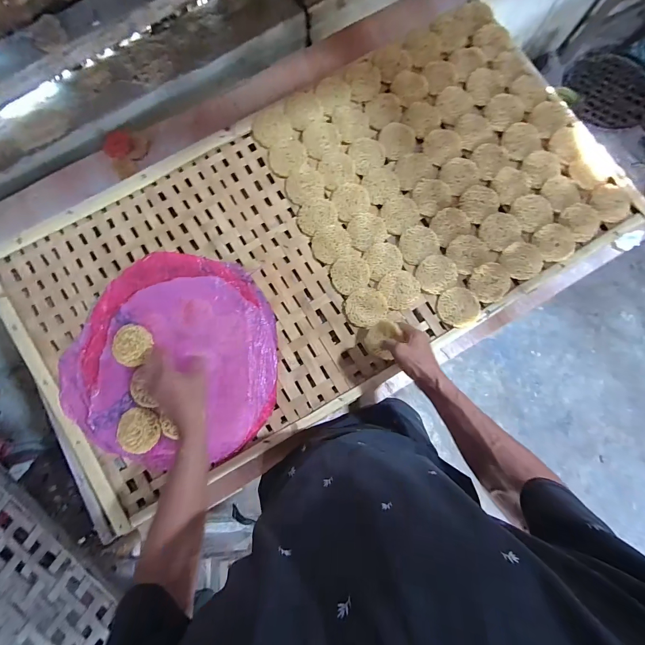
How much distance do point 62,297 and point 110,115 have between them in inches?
15.58

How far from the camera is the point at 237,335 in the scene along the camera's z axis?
615mm

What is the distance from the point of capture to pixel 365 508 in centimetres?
29.7

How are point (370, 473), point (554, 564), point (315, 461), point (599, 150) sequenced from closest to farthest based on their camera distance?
point (554, 564) → point (370, 473) → point (315, 461) → point (599, 150)

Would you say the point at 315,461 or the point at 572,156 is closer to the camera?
the point at 315,461

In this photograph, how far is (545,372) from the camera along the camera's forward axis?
50.95 inches

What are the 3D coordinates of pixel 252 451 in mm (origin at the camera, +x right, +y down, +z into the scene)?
(-127, 235, 591)

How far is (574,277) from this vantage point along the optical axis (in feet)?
2.131

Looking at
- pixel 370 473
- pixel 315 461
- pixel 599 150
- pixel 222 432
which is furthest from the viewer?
pixel 599 150

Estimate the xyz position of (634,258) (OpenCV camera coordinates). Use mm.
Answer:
(1293, -268, 1309)

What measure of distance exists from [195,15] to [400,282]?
72.3 cm

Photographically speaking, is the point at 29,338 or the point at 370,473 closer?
the point at 370,473

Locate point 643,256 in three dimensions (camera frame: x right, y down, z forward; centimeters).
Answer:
(133.1, -27.3, 130.9)

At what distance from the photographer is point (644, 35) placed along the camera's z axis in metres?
1.358

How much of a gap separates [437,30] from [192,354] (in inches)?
32.77

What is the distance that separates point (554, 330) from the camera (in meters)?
1.292

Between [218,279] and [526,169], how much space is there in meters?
0.655

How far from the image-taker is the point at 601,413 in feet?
4.141

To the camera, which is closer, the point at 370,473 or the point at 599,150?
the point at 370,473

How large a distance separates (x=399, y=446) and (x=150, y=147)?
2.543ft

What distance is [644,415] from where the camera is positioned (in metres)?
1.245

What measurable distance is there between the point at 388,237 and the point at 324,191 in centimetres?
16.1

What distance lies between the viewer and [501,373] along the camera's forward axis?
131.3 centimetres
